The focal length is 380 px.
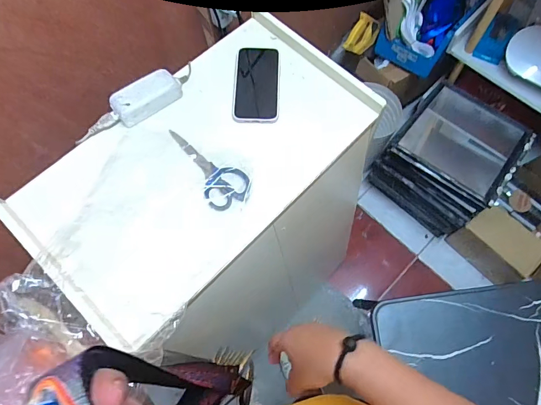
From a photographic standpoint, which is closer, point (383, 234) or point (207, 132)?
point (207, 132)

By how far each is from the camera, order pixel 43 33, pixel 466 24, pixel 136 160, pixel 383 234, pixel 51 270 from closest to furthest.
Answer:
pixel 51 270 < pixel 136 160 < pixel 43 33 < pixel 466 24 < pixel 383 234

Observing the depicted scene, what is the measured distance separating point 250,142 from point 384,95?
0.787 m

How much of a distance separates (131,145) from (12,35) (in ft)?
0.803

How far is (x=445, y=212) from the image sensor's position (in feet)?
3.785

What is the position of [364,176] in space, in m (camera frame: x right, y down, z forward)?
(0.350, -0.096, 1.363)

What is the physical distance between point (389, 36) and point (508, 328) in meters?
0.977

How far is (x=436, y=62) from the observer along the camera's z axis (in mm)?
1186

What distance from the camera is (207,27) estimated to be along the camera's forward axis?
887mm

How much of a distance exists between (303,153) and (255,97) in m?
0.130

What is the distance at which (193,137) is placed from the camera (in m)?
0.598

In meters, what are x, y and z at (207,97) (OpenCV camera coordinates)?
(-0.101, -0.172, 0.631)

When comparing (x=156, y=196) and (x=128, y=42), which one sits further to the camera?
(x=128, y=42)

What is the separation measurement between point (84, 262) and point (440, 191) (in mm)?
993

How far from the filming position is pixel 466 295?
59.7cm

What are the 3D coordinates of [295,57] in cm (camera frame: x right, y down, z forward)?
(4.5, -25.5, 65.9)

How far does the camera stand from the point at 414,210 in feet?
4.248

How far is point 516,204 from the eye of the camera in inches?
48.39

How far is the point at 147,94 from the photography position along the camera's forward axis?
602 mm

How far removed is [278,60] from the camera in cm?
65.0

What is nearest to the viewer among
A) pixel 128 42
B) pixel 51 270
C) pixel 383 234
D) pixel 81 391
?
pixel 81 391

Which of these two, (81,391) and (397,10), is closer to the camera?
(81,391)

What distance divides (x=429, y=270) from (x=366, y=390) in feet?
3.258
